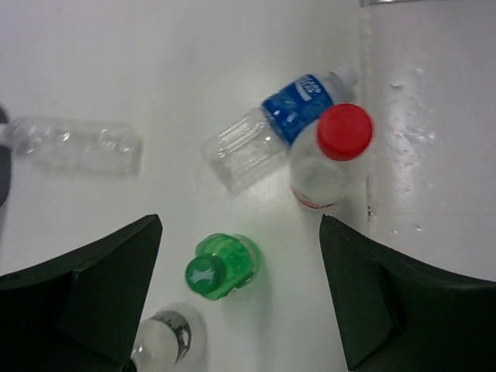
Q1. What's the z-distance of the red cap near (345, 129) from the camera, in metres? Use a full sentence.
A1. In this image, the depth of the red cap near (345, 129) is roughly 0.168 metres.

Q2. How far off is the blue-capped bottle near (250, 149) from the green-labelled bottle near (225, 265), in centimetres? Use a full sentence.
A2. The actual distance between the green-labelled bottle near (225, 265) and the blue-capped bottle near (250, 149) is close to 19.3 centimetres.

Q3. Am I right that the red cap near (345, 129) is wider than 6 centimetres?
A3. No.

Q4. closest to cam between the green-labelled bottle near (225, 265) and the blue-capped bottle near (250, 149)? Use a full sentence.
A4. Between the green-labelled bottle near (225, 265) and the blue-capped bottle near (250, 149), the one more in the foreground is the green-labelled bottle.

